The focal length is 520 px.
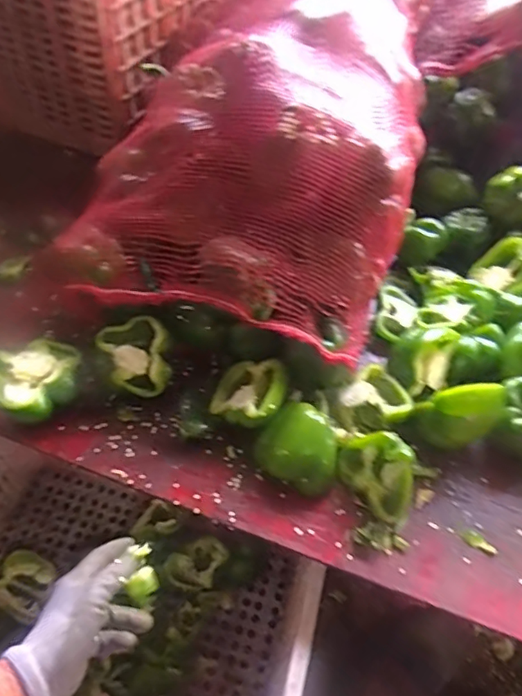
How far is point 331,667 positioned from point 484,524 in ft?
1.308

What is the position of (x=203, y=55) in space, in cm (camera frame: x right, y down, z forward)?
(-7.4, -37.7, 66.9)

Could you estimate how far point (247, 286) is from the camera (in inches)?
21.66

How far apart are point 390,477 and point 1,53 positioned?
1035 mm

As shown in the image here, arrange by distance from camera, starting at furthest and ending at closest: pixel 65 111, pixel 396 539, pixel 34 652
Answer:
pixel 65 111
pixel 396 539
pixel 34 652

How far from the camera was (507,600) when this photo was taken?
1.638 ft

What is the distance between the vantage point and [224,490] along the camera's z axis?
549 millimetres

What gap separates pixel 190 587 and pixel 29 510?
339 millimetres

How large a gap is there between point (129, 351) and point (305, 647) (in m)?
0.367

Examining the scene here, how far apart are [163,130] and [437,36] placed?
54.9 cm

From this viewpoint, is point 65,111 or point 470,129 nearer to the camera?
point 470,129

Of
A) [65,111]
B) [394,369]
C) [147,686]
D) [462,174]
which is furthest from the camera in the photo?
[65,111]

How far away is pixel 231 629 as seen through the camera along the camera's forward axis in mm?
787

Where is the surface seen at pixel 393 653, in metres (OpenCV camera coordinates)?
(0.195, 0.448, 0.761)

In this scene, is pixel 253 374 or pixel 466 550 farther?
pixel 253 374

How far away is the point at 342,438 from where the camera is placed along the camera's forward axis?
1.848 ft

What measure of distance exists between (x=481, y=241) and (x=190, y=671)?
76.8cm

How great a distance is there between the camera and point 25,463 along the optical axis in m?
0.936

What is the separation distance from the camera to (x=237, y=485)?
0.557 meters

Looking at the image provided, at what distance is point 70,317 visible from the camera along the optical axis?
0.725m

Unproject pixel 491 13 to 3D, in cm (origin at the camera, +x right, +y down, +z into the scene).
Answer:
(37.1, -54.0, 83.6)

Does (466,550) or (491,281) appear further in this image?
(491,281)

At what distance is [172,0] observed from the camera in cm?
94.5
